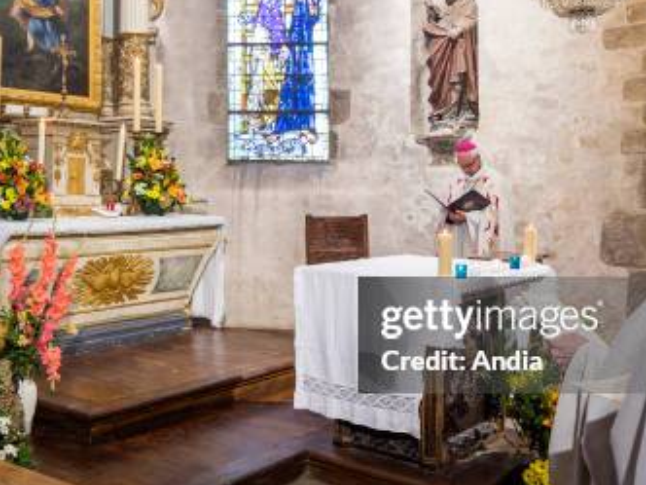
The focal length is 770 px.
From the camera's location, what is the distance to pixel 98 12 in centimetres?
741

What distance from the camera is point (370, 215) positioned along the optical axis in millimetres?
7971

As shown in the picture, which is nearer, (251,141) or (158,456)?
(158,456)

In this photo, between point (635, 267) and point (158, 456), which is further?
point (635, 267)

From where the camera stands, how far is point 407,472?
408 centimetres

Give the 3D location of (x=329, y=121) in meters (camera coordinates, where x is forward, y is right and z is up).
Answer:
(8.19, 0.07, 1.29)

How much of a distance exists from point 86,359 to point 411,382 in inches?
107

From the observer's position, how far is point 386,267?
4596 mm

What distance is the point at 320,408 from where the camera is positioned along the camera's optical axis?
4412 mm

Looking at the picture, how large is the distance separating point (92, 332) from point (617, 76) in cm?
487

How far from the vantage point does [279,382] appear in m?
5.67

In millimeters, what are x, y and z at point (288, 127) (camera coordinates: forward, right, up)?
(8346, -378, 1258)

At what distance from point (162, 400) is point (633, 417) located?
12.0ft

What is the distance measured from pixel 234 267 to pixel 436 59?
300cm

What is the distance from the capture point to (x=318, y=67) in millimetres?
8349

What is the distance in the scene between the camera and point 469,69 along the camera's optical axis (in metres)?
7.42

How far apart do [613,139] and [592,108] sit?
326 mm

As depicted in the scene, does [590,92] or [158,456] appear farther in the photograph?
[590,92]

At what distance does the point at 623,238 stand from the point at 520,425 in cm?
307

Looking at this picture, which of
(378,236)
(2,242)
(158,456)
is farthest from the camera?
(378,236)

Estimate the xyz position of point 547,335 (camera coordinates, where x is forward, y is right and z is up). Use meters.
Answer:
(4.93, 1.37, -0.57)

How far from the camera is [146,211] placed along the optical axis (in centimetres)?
658

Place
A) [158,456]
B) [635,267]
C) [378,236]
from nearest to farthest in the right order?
[158,456] < [635,267] < [378,236]
